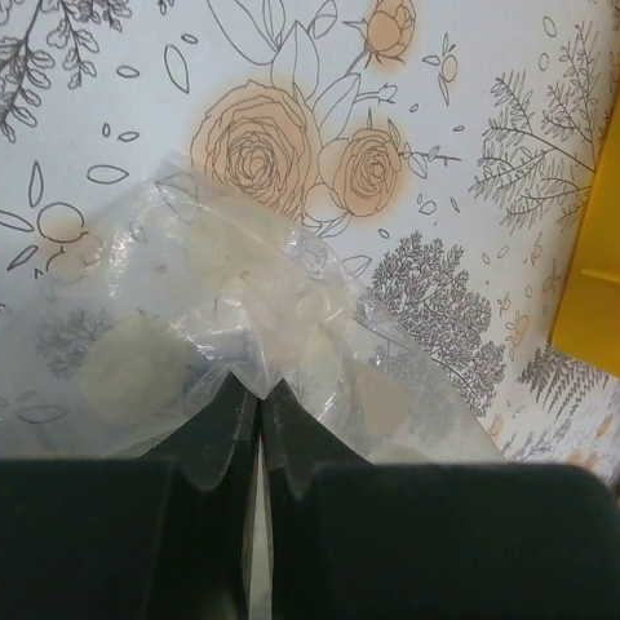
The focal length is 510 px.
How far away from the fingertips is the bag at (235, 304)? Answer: Around 0.024 m to the bag at (235, 304).
